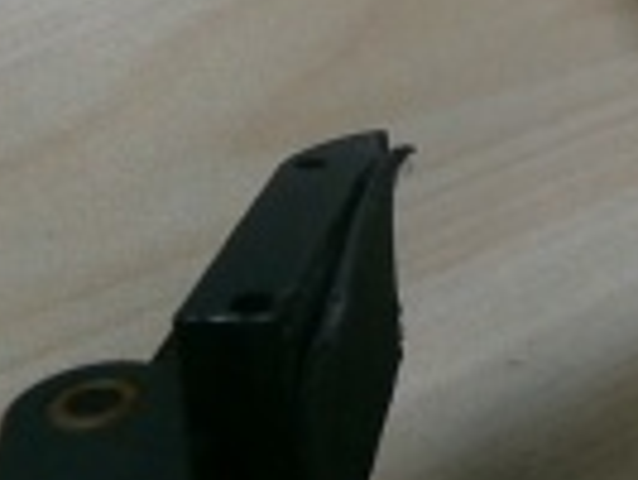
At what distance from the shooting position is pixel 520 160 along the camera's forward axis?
0.485 feet

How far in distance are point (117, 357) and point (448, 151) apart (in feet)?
0.17

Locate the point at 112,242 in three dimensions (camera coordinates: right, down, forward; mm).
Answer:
(-26, 0, 148)

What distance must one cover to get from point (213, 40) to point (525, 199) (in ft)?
0.18

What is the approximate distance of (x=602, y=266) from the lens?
13.8 centimetres

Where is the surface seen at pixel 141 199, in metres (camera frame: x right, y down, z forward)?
(-0.023, -0.006, 0.151)

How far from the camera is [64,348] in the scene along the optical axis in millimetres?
140

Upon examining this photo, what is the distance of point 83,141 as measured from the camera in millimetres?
157

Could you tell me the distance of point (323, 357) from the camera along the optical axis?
7.8cm

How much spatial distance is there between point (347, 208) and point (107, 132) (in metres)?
0.08

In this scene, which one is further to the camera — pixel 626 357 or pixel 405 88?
pixel 405 88

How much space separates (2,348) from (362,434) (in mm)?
65

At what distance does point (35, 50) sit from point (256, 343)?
106 millimetres

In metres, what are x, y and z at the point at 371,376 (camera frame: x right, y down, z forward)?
(0.005, 0.012, 0.093)

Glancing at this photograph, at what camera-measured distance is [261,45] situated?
0.536 ft

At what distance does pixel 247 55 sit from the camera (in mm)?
163

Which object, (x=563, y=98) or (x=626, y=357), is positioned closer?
(x=626, y=357)

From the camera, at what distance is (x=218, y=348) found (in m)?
0.07

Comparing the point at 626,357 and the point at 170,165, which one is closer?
the point at 626,357

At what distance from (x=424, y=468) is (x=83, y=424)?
6.3 cm

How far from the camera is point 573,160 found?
0.15 meters
